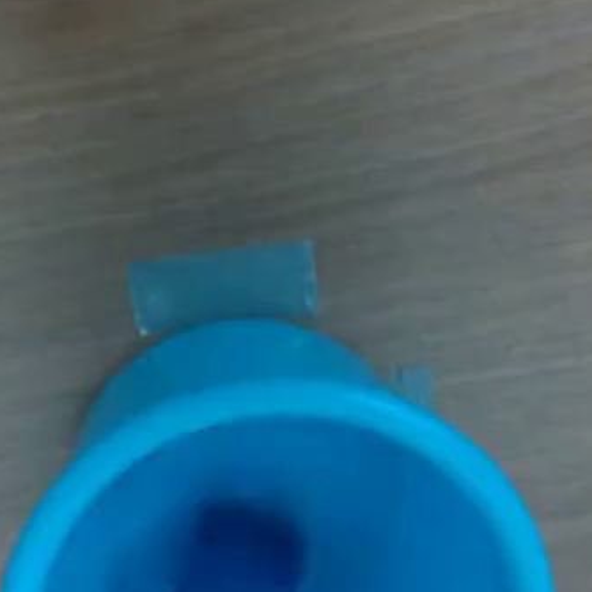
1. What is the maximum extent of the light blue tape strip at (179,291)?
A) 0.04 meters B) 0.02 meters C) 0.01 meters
A
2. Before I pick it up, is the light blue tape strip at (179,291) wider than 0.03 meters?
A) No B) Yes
A
